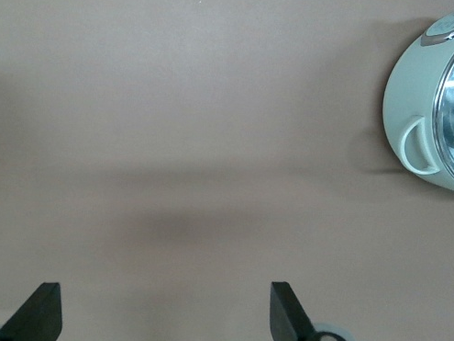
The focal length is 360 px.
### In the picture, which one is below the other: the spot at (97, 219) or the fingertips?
In the picture, the fingertips are below the spot at (97, 219).

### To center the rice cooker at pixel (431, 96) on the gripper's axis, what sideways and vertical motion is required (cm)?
The gripper should go 29.2 cm to the right and 10.9 cm up.

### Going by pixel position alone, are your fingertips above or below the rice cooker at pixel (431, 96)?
In the frame, the fingertips are below the rice cooker at pixel (431, 96).

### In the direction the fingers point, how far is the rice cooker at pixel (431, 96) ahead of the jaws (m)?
Roughly 0.257 m ahead of the tips.

